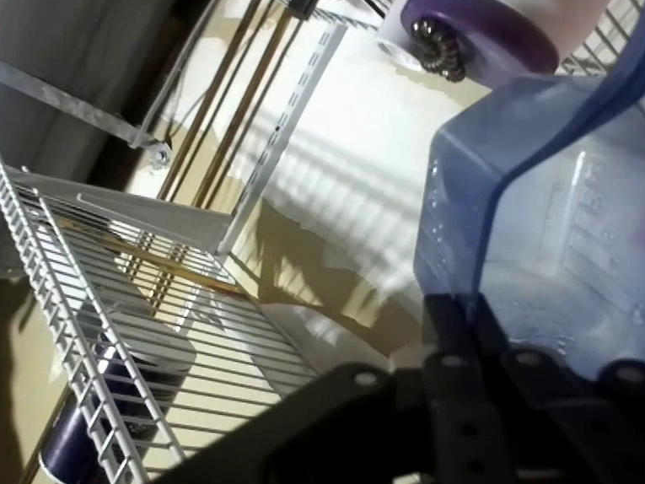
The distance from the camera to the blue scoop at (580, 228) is 16.5 cm.
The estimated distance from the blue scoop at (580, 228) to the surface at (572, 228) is 0.2 cm.
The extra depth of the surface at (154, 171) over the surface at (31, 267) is 62.0 cm.
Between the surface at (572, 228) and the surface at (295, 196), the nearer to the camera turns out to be the surface at (572, 228).
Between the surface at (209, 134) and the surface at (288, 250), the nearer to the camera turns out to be the surface at (288, 250).
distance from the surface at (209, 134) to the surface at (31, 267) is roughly 54.9 cm
